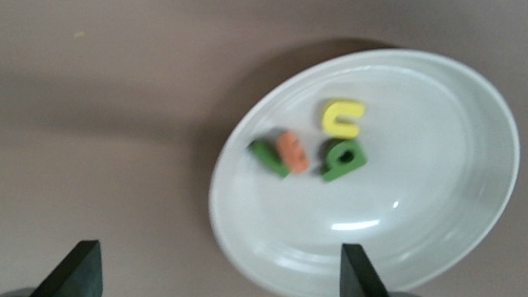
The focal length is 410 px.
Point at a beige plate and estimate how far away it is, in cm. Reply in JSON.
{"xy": [438, 197], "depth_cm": 28.8}
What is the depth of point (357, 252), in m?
0.137
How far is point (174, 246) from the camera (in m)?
0.300
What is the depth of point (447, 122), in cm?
26.0
